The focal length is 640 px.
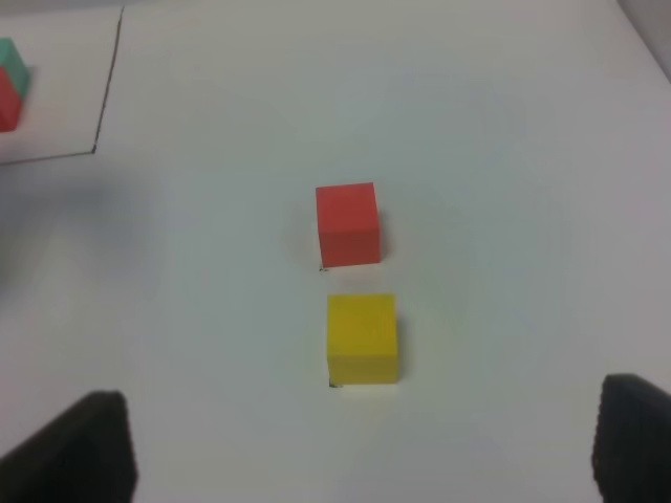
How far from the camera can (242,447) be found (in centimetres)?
35.8

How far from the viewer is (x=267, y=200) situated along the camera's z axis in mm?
478

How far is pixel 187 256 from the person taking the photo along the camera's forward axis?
449 millimetres

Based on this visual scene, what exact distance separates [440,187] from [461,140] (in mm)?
54

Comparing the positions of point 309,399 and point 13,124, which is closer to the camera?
point 309,399

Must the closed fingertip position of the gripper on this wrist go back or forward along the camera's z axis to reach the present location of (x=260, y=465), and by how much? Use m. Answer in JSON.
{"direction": "forward", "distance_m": 0.231}

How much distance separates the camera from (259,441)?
360 millimetres

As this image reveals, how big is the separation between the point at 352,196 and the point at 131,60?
12.03 inches

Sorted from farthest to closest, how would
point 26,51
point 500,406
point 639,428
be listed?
point 26,51 > point 500,406 > point 639,428

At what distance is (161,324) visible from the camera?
0.414 meters

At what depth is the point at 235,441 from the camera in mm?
361

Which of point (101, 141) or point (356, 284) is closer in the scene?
point (356, 284)

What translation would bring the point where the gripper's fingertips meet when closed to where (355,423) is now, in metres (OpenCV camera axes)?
(0.008, 0.068, 0.244)

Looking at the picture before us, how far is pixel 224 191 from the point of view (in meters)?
0.487

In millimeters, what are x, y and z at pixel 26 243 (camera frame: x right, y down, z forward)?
(-225, -6, 466)

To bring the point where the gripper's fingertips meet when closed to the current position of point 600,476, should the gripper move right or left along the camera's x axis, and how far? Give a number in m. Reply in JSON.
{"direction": "right", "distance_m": 0.046}

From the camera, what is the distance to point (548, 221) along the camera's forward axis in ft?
1.474

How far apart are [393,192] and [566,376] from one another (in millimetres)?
180

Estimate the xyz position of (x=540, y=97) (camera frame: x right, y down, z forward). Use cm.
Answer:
(16.7, -12.8, 53.2)

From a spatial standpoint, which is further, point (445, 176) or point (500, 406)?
point (445, 176)

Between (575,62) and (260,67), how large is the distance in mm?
276

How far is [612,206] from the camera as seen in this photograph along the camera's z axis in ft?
1.488

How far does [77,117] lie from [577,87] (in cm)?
42.3

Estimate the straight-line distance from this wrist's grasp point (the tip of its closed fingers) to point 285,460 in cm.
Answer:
24.9

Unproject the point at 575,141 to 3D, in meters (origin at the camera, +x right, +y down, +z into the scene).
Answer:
(0.183, -0.085, 0.497)

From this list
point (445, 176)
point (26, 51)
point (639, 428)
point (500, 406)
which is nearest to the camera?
point (639, 428)
